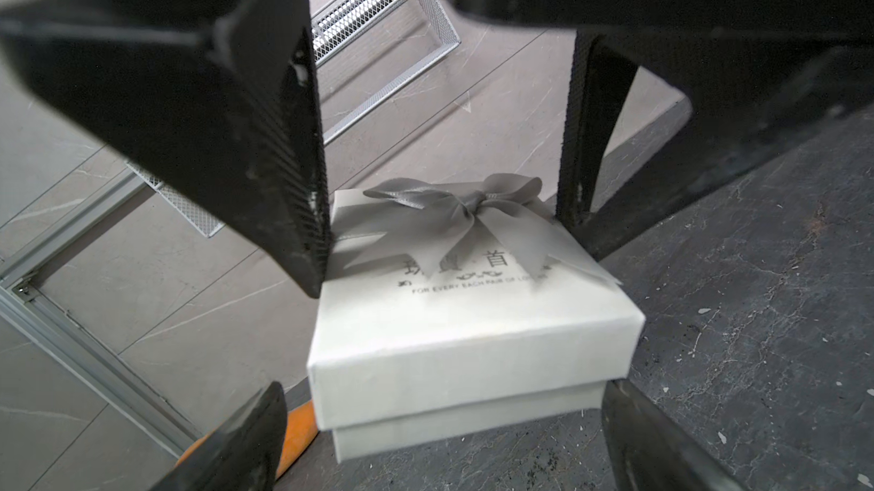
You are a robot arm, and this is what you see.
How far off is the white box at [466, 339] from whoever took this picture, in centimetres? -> Approx. 7.7 cm
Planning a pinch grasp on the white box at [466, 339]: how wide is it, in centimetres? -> Approx. 7.2 cm
